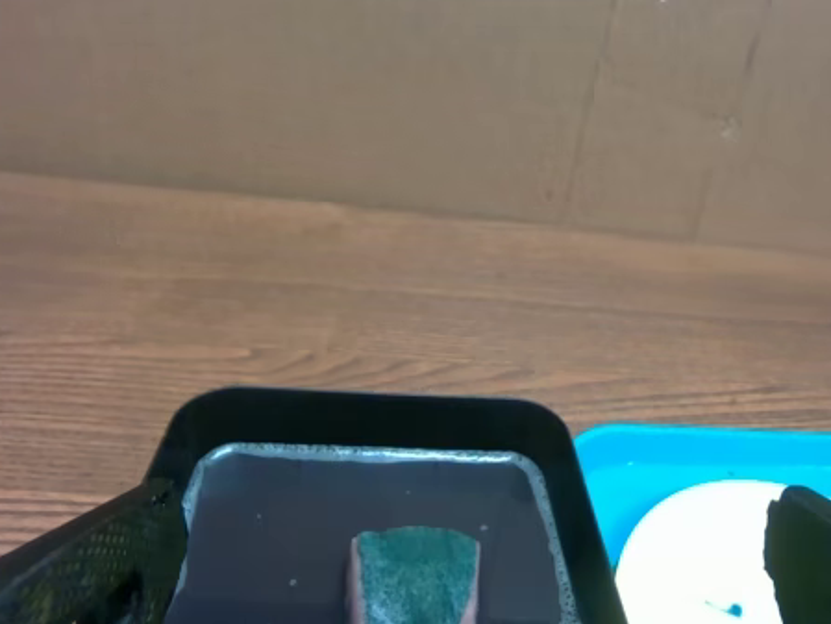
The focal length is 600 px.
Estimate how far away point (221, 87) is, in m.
0.543
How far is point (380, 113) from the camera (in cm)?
56.4
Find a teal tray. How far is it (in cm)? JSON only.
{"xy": [717, 465], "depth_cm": 34.2}
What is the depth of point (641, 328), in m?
0.467
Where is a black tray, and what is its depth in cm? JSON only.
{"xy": [367, 419], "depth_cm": 29.9}
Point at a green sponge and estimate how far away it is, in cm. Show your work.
Position in the image: (415, 576)
Edge pixels: (356, 578), (476, 578)
Size in the image = 476 − 356 = 120 px
Real size ≈ 4.6 cm
Depth = focal length × real size ÷ size in the image = 600 × 4.6 ÷ 120 = 23.0 cm
